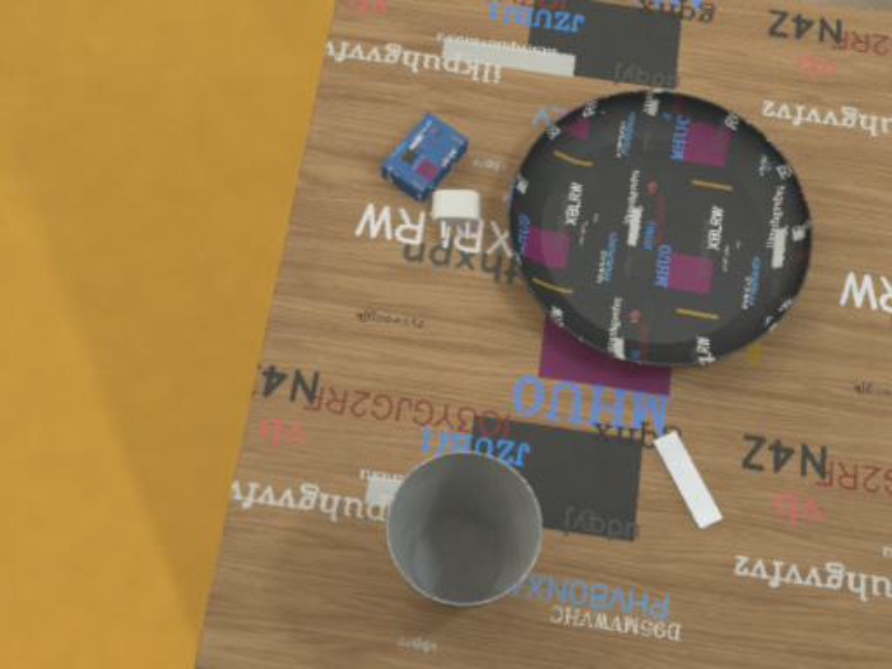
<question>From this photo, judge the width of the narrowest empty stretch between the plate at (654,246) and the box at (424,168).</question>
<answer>5.0 cm</answer>
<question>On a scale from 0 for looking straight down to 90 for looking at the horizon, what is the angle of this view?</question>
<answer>21°</answer>
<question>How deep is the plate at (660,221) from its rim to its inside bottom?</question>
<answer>2.9 cm</answer>
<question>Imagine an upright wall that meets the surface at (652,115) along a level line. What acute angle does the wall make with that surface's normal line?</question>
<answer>40°</answer>
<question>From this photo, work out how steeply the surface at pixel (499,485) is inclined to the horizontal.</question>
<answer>83°</answer>
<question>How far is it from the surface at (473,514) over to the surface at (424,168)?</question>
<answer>28.1 cm</answer>
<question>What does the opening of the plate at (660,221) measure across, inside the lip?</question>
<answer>23.4 cm</answer>
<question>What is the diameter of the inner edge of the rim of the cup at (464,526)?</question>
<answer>9.6 cm</answer>
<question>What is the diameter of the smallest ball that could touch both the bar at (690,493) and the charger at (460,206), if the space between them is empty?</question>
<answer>21.1 cm</answer>
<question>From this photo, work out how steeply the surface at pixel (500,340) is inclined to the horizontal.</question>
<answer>0°</answer>
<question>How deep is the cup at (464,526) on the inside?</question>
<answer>11.6 cm</answer>
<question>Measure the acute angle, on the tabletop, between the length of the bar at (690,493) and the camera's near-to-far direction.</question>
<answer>28°</answer>
